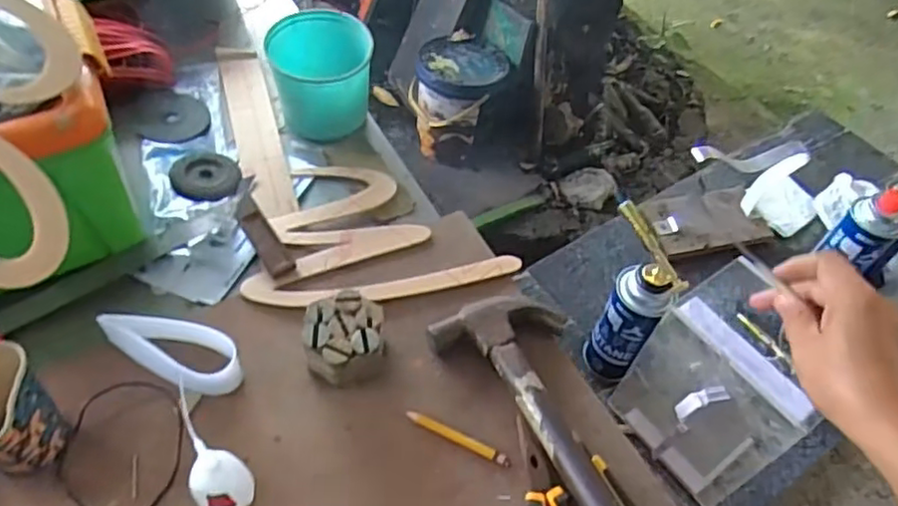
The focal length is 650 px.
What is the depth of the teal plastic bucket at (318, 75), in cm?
79.7
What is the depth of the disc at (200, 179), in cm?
74.6
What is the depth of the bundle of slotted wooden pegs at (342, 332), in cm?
59.8
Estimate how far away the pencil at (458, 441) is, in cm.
56.9
